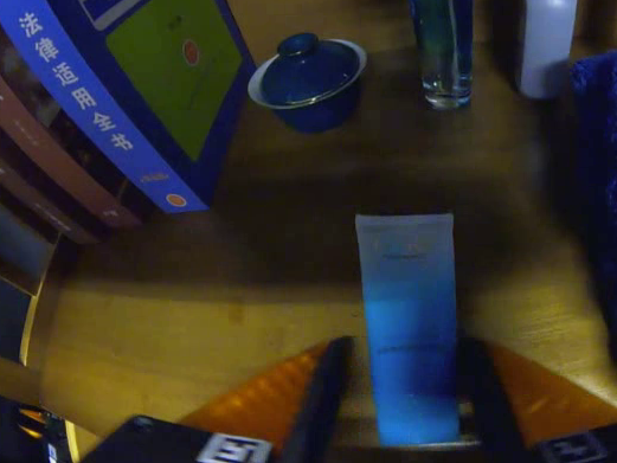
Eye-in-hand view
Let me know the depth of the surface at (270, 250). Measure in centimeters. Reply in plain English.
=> The distance from the camera to the surface at (270, 250) is 21.3 cm.
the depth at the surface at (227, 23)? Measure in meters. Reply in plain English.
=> The estimated depth of the surface at (227, 23) from the camera is 0.272 m.
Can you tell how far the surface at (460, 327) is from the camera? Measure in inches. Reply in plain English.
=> From the lens, the surface at (460, 327) is about 6.2 in away.
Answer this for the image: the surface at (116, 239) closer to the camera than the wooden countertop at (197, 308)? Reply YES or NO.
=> NO.
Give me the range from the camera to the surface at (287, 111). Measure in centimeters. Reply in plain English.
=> Relative to the camera, the surface at (287, 111) sits at a depth of 22.8 cm.
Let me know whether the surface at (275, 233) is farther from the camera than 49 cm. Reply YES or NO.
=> NO.
